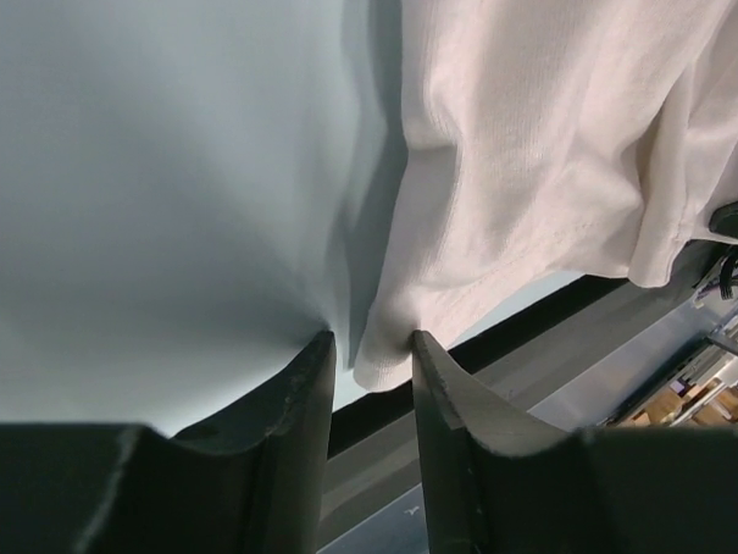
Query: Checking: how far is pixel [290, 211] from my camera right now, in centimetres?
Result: 10.8
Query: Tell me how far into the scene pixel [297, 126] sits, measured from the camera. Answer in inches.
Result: 3.7
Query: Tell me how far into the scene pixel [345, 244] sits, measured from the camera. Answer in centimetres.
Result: 12.7
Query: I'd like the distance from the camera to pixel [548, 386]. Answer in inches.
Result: 14.0
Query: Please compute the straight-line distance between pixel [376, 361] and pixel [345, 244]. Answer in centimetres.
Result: 5.0
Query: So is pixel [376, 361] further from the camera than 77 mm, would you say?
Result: Yes
